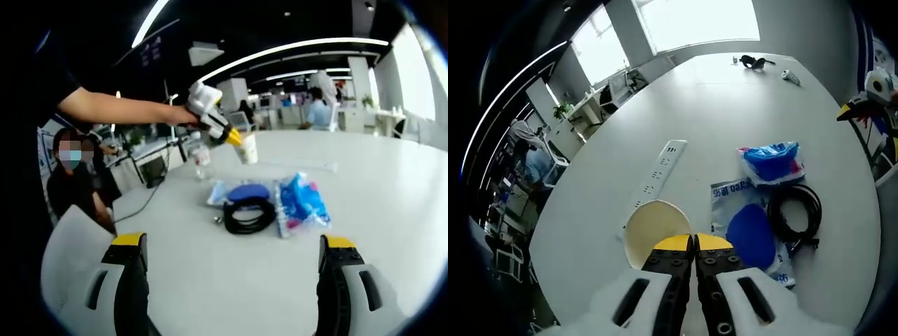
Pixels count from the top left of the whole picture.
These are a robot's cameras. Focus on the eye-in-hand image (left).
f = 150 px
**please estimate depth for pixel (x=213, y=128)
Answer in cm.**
Close to 35.9cm.

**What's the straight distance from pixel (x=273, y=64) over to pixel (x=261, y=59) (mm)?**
Best guess: 509mm.

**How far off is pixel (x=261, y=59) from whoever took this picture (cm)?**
It's 413.3cm away.

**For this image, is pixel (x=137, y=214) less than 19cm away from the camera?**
no

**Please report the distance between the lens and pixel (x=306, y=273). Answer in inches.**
6.2in from the camera.

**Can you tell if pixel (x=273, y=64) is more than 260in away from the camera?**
no

